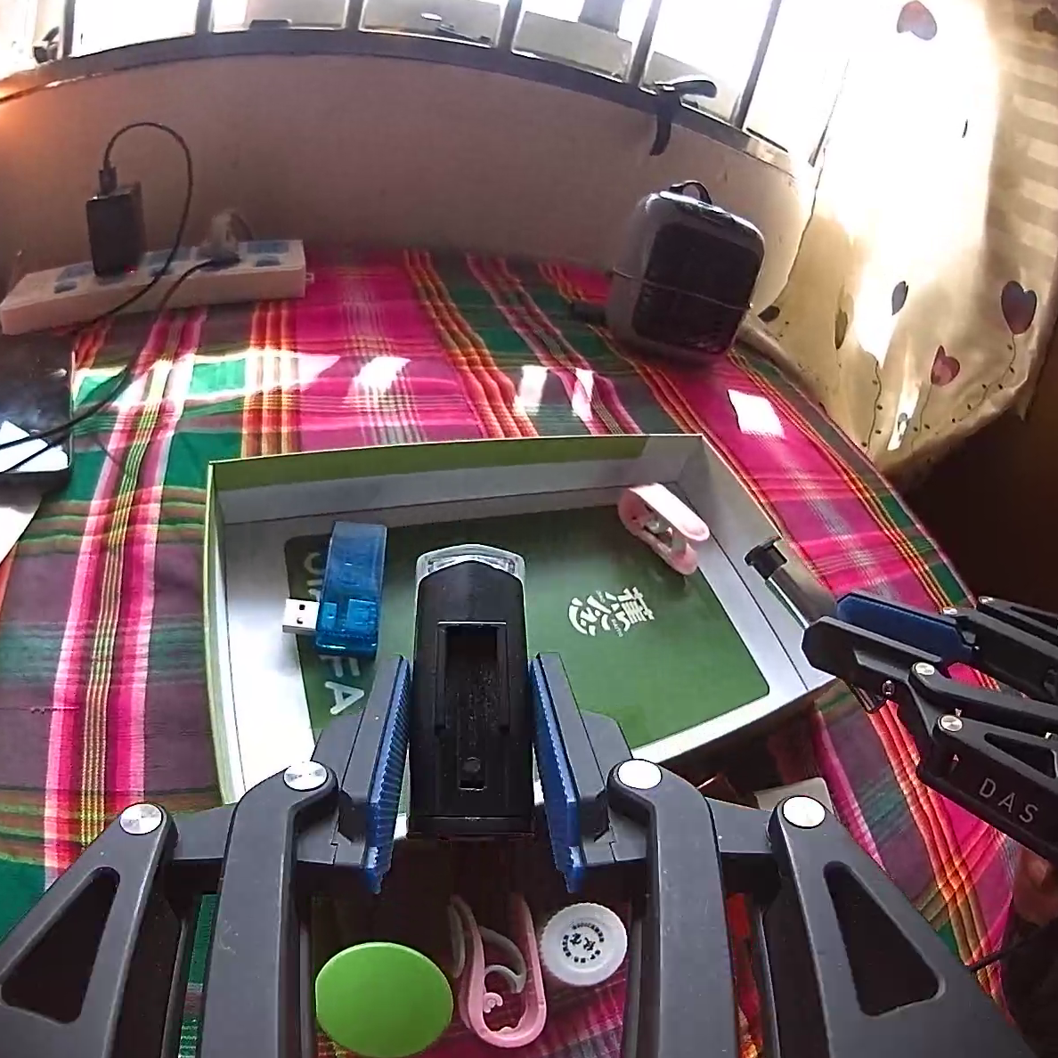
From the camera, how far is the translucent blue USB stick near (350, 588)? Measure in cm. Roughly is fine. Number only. 19
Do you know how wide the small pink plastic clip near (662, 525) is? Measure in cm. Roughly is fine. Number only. 3
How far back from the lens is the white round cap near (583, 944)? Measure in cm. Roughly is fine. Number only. 12
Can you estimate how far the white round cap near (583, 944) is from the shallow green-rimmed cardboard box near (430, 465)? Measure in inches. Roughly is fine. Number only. 7
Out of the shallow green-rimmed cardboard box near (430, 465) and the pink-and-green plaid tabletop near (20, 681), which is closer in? pink-and-green plaid tabletop
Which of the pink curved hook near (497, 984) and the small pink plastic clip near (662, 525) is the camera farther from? small pink plastic clip
